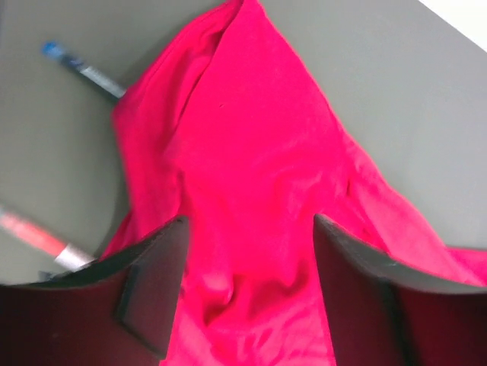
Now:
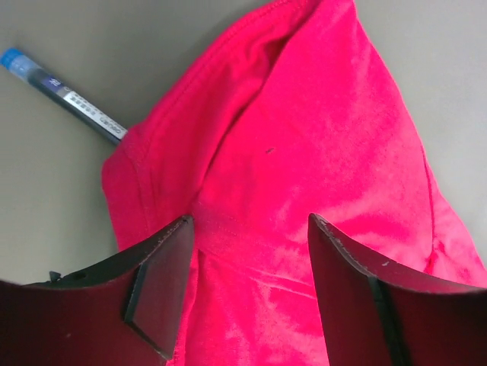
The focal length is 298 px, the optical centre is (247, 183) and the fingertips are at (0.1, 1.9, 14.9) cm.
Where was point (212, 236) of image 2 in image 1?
[188, 162]
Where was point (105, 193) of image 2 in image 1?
[114, 133]
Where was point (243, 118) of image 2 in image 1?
[201, 82]
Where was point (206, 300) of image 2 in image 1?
[187, 210]
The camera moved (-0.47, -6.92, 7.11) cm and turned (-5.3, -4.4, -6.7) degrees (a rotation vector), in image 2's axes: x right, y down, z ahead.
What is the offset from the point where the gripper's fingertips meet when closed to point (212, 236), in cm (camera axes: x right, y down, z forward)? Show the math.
Match in image 1: (188, 162)
Lens distortion: small
With the camera's turn undone = (188, 162) rotated by (5.3, 4.4, 6.7) degrees = (215, 129)
Disparity in y = 129 - 236 = -107 px
Pixels from centre = 129 - 183 = -54 px
Depth = (focal length × move down - pixels from centre × move ahead) / disparity = (298 × (-6.92) - (-54) × 7.11) / (-107) = (-2062.16 - (-383.94)) / (-107) = -1678.22 / (-107) = 15.7 cm
Right of the camera = (x - centre x) × depth / focal length = (212 - 247) × 15.7 / 298 = -1.8 cm
Down from the camera = (y - centre y) × depth / focal length = (236 - 183) × 15.7 / 298 = 2.8 cm
From the fingertips = (right, down, depth) - fingertips = (-1.8, 2.8, 15.7) - (0.1, 1.9, 14.9) = (-1.9, 0.9, 0.8) cm
Is that point where the fingertips would close? maybe
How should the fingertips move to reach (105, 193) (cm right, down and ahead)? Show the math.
Match in image 1: (114, 133)
Lens distortion: small
With the camera's turn undone = (114, 133) rotated by (5.3, 4.4, 6.7) degrees = (146, 92)
Disparity in y = 92 - 193 = -101 px
Pixels from centre = 92 - 183 = -91 px
Depth = (focal length × move down - pixels from centre × move ahead) / disparity = (298 × (-6.92) - (-91) × 7.11) / (-101) = (-2062.16 - (-647.01)) / (-101) = -1415.15 / (-101) = 14.0 cm
Right of the camera = (x - centre x) × depth / focal length = (105 - 247) × 14.0 / 298 = -6.7 cm
Down from the camera = (y - centre y) × depth / focal length = (193 - 183) × 14.0 / 298 = 0.5 cm
From the fingertips = (right, down, depth) - fingertips = (-6.7, 0.5, 14.0) - (0.1, 1.9, 14.9) = (-6.8, -1.4, -0.9) cm
Is that point where the fingertips would close? no
